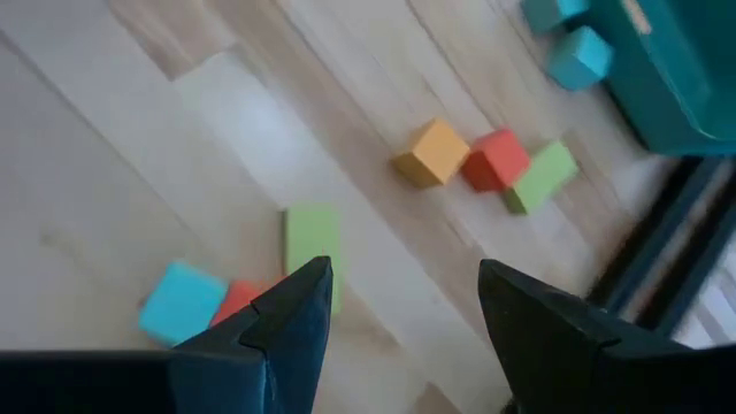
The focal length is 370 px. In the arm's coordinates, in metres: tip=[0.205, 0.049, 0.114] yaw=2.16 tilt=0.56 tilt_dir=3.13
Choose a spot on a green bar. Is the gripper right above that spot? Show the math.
Green bar: pixel (311, 244)
Where the gripper would land: (323, 258)
Offset right in the picture ≈ -0.009 m
Offset up in the picture ≈ 0.008 m
Picture right, in the arm's axes = (cos(yaw), sin(yaw)) = (cos(2.16), sin(2.16)) = (-0.556, 0.831)
Picture up, in the arm's axes = (-sin(yaw), cos(yaw)) = (-0.831, -0.556)
Move = offset right * picture right + offset up * picture up = -0.009 * (-0.556, 0.831) + 0.008 * (-0.831, -0.556) = (-0.002, -0.012) m
New position = tip + move = (0.205, 0.049) + (-0.002, -0.012) = (0.203, 0.037) m
Length of the move = sqrt((-0.002)^2 + (-0.012)^2) = 0.012 m
Lined up (within 0.02 m)? 0.012 < 0.02, so yes
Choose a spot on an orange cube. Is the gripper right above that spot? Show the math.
Orange cube: pixel (434, 152)
Where the gripper would land: (323, 258)
Offset right in the picture ≈ 0.059 m
Offset up in the picture ≈ 0.063 m
Picture right, in the arm's axes = (cos(yaw), sin(yaw)) = (cos(2.16), sin(2.16)) = (-0.556, 0.831)
Picture up, in the arm's axes = (-sin(yaw), cos(yaw)) = (-0.831, -0.556)
Move = offset right * picture right + offset up * picture up = 0.059 * (-0.556, 0.831) + 0.063 * (-0.831, -0.556) = (-0.085, 0.014) m
New position = tip + move = (0.205, 0.049) + (-0.085, 0.014) = (0.120, 0.063) m
Length of the move = sqrt((-0.085)^2 + 0.014^2) = 0.086 m
Lined up (within 0.02 m)? 0.086 >= 0.02, so no
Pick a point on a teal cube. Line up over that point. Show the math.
Teal cube: pixel (176, 301)
Where the gripper would land: (323, 258)
Offset right in the picture ≈ -0.075 m
Offset up in the picture ≈ -0.018 m
Picture right, in the arm's axes = (cos(yaw), sin(yaw)) = (cos(2.16), sin(2.16)) = (-0.556, 0.831)
Picture up, in the arm's axes = (-sin(yaw), cos(yaw)) = (-0.831, -0.556)
Move = offset right * picture right + offset up * picture up = -0.075 * (-0.556, 0.831) + (-0.018) * (-0.831, -0.556) = (0.057, -0.052) m
New position = tip + move = (0.205, 0.049) + (0.057, -0.052) = (0.262, -0.003) m
Length of the move = sqrt(0.057^2 + (-0.052)^2) = 0.077 m
Already lined up (within 0.02 m)? 0.077 >= 0.02, so no
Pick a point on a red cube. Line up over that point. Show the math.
Red cube: pixel (495, 160)
Where the gripper would land: (323, 258)
Offset right in the picture ≈ 0.102 m
Offset up in the picture ≈ 0.062 m
Picture right, in the arm's axes = (cos(yaw), sin(yaw)) = (cos(2.16), sin(2.16)) = (-0.556, 0.831)
Picture up, in the arm's axes = (-sin(yaw), cos(yaw)) = (-0.831, -0.556)
Move = offset right * picture right + offset up * picture up = 0.102 * (-0.556, 0.831) + 0.062 * (-0.831, -0.556) = (-0.108, 0.050) m
New position = tip + move = (0.205, 0.049) + (-0.108, 0.050) = (0.097, 0.099) m
Length of the move = sqrt((-0.108)^2 + 0.050^2) = 0.119 m
Already lined up (within 0.02 m)? 0.119 >= 0.02, so no
